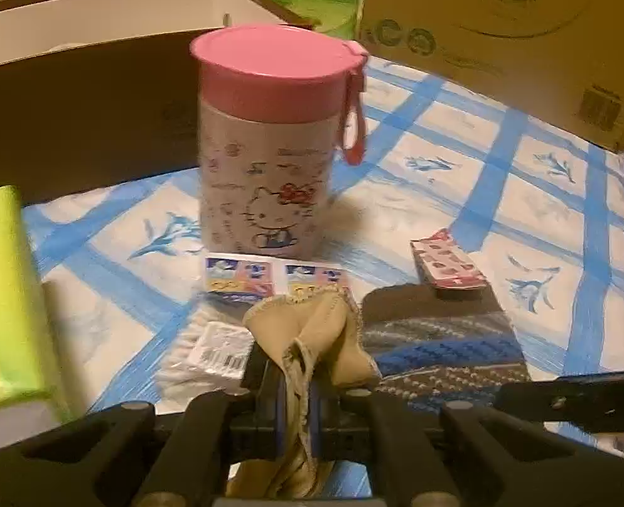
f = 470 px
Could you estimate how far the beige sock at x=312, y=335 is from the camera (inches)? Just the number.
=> 5.4
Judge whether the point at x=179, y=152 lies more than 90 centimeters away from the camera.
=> No
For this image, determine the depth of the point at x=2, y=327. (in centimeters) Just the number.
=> 15.1
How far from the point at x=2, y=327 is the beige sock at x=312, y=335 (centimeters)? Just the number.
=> 12.1
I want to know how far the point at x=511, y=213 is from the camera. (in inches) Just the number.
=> 15.4
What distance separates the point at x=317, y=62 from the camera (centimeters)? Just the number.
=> 23.3
